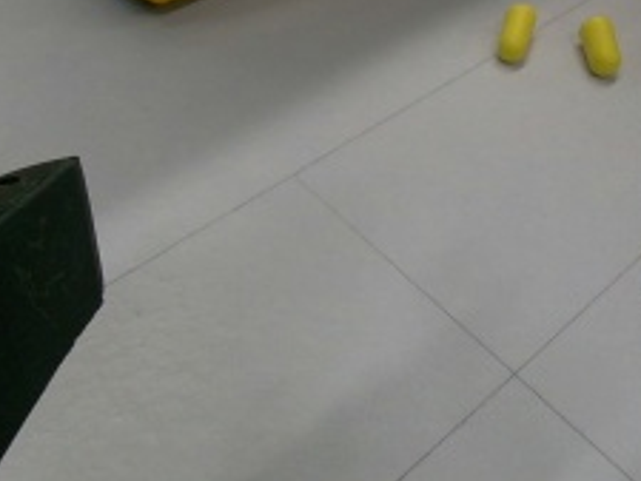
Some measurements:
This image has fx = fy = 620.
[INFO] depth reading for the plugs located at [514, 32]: 23.0 cm
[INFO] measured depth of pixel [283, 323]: 16.7 cm
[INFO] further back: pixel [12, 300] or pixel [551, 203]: pixel [551, 203]
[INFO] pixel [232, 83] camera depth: 23.0 cm
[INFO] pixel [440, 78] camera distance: 23.1 cm
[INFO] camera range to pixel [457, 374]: 15.7 cm
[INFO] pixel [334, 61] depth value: 23.8 cm
